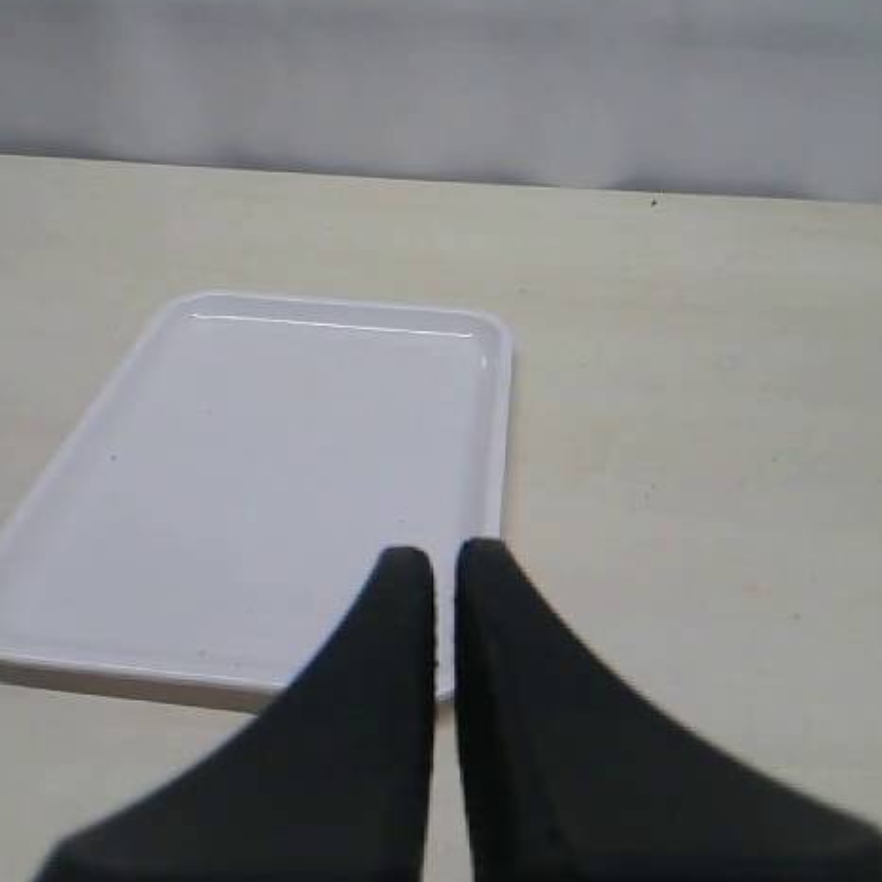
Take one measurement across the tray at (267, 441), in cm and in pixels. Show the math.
Physical size ≈ 20.0 cm
Edge pixels: (42, 475), (500, 512)
Size in pixels = √((500 - 42)² + (512 - 475)²) = 459 px
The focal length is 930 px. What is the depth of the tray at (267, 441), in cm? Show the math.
Depth = focal length × physical size / size in pixels = 930 × 20.0 / 459 = 40.5 cm
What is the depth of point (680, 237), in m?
0.642
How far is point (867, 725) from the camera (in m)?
0.322
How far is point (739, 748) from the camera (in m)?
0.314
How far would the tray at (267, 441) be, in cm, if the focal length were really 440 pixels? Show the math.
Depth = focal length × physical size / size in pixels = 440 × 20.0 / 459 = 19.2 cm
